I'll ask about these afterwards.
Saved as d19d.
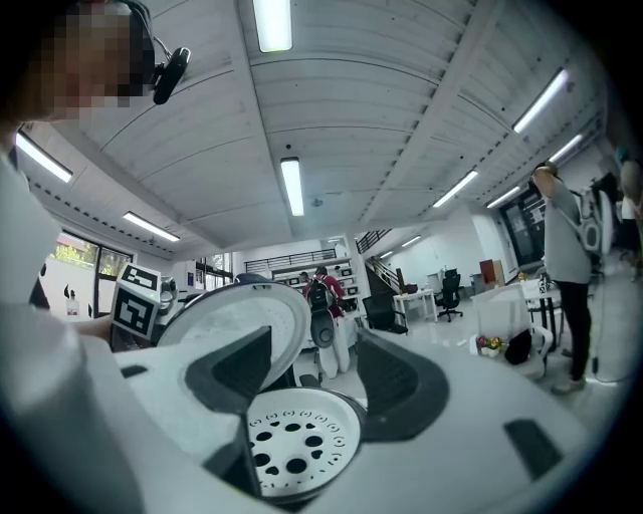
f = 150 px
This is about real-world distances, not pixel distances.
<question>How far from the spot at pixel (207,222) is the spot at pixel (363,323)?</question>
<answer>4.03 metres</answer>
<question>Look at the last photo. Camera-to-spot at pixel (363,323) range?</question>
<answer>3.26 metres</answer>
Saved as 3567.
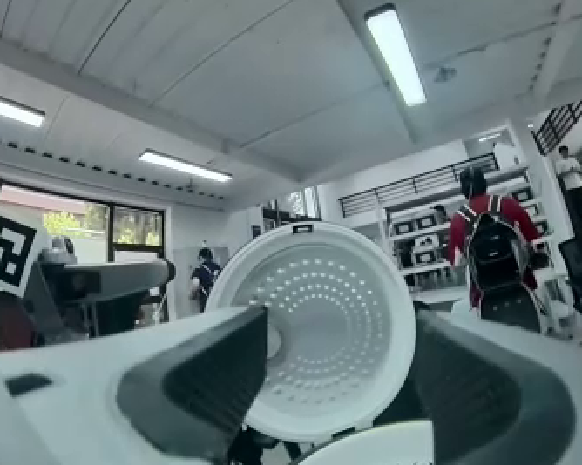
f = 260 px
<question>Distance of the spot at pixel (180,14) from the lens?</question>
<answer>1.35 metres</answer>
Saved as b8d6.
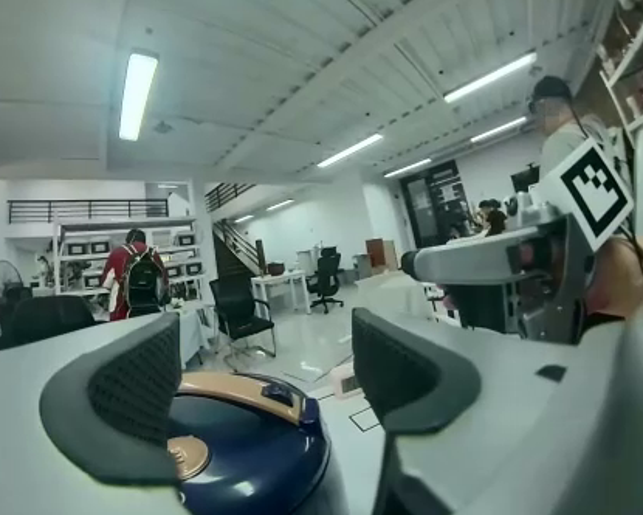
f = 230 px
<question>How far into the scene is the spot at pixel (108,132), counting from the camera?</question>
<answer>1.58 metres</answer>
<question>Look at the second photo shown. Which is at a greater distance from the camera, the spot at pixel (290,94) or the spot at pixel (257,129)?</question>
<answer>The spot at pixel (257,129)</answer>
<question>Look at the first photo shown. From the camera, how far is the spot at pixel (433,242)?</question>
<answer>3.85 metres</answer>
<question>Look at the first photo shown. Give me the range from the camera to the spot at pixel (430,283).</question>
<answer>4.01 metres</answer>
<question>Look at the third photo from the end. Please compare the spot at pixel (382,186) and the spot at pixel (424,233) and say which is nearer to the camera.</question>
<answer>The spot at pixel (382,186)</answer>
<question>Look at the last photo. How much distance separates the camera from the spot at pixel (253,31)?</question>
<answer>1.20 metres</answer>
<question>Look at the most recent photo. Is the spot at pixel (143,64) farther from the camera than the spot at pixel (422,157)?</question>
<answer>No</answer>
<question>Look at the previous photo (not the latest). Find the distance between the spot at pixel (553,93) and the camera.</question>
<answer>2.05 metres</answer>
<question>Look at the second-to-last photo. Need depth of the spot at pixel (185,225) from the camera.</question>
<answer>4.61 metres</answer>
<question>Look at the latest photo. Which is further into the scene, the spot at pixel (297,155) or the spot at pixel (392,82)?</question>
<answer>The spot at pixel (297,155)</answer>
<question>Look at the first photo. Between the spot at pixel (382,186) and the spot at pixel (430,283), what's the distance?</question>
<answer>3.53 metres</answer>
